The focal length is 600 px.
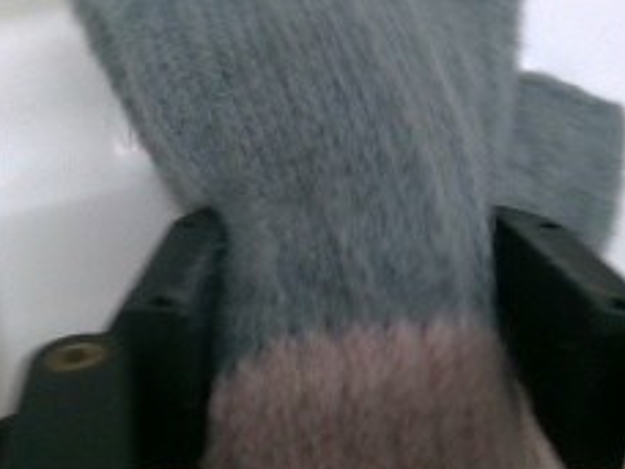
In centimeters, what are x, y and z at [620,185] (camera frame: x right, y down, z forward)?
(6.9, -1.1, 13.3)

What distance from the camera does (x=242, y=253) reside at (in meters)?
0.088

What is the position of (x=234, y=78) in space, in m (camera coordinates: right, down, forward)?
(-0.012, -0.025, 0.093)

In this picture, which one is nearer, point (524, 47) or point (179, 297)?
point (179, 297)

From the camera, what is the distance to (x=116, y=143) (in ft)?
0.464

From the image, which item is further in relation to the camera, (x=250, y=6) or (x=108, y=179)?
(x=108, y=179)

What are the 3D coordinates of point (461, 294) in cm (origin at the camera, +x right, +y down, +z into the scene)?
(2.1, 0.8, 8.4)

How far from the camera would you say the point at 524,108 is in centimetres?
11.8

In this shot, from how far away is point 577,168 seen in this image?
11.6cm

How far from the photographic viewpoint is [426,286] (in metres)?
0.083

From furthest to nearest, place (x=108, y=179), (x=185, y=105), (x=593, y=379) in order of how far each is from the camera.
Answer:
(x=108, y=179), (x=185, y=105), (x=593, y=379)

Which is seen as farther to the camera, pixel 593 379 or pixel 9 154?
pixel 9 154

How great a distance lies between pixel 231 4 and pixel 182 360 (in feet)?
0.189

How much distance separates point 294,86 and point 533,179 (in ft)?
0.166

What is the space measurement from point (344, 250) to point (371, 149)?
0.016m

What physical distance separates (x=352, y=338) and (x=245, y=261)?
19mm

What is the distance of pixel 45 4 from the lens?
0.476ft

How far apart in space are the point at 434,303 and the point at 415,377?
0.035 ft

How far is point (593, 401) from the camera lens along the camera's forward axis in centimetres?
7.1

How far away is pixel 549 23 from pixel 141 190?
0.354 feet

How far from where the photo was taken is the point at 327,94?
0.090 m

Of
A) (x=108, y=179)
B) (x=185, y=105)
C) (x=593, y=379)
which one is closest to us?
(x=593, y=379)

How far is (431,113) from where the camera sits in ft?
0.299
